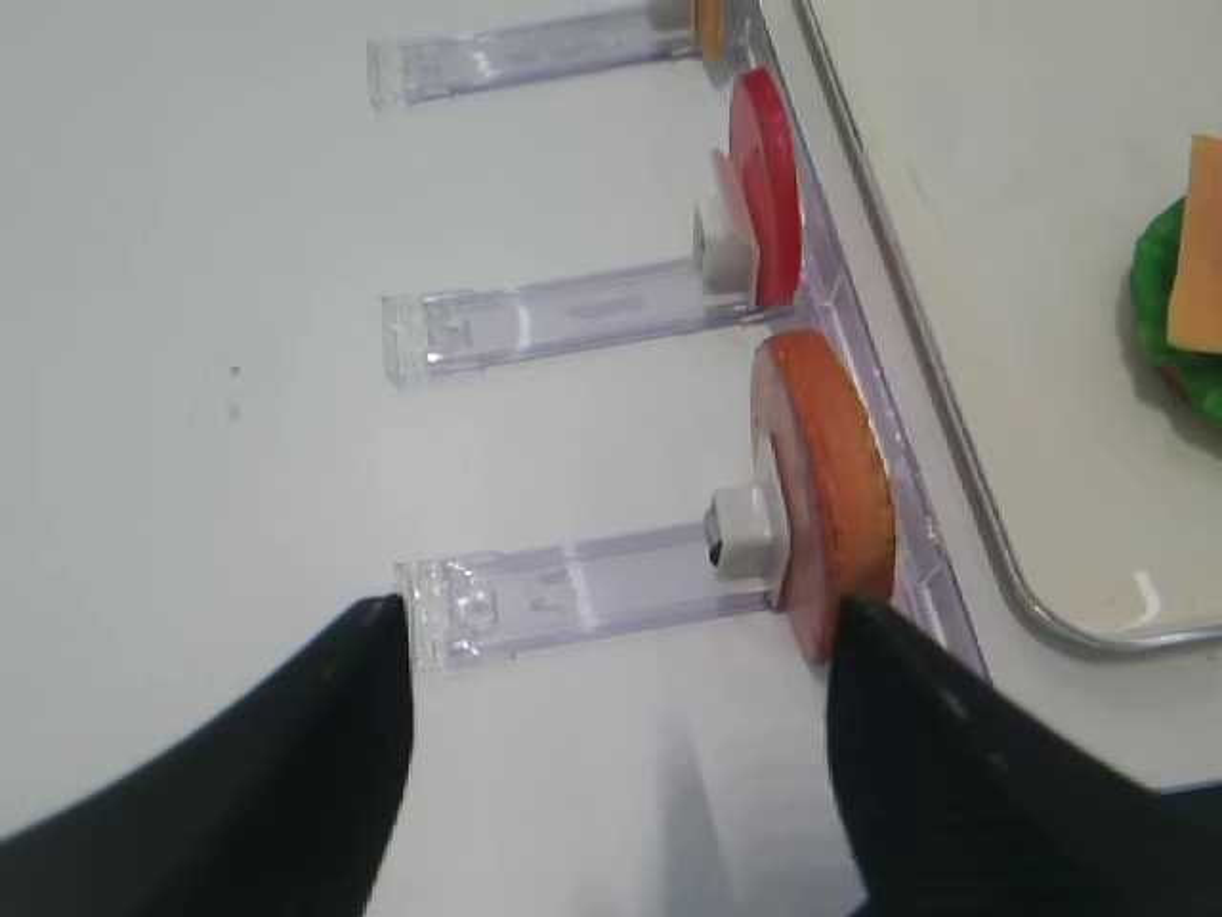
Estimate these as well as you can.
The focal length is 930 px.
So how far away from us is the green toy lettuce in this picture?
about 32.0 cm

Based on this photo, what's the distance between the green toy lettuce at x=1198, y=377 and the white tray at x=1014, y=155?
about 13.0 cm

